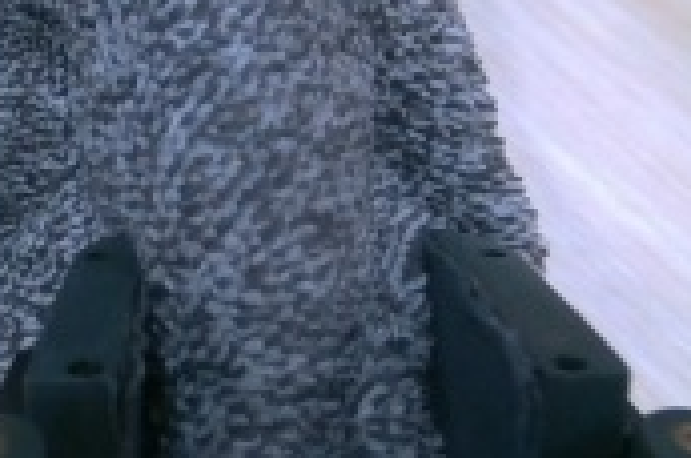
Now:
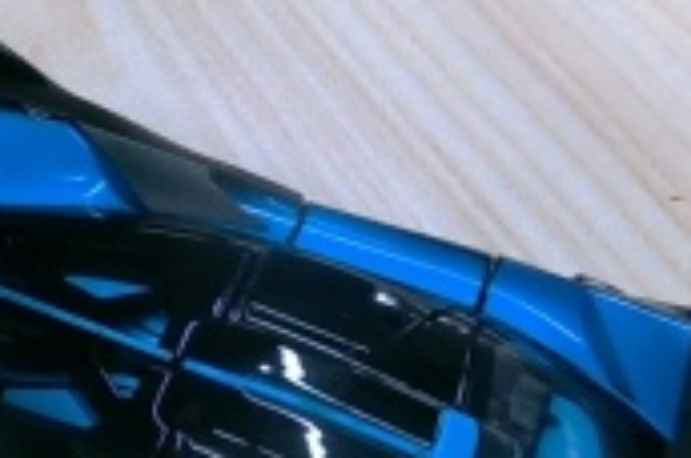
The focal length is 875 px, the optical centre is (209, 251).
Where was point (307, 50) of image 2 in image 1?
out of view
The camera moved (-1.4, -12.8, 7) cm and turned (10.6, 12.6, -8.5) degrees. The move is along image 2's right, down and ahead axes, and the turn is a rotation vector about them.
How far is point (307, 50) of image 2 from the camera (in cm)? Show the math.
Match in image 1: out of view, so can't triangulate
Estimated depth ~ 15.4 cm
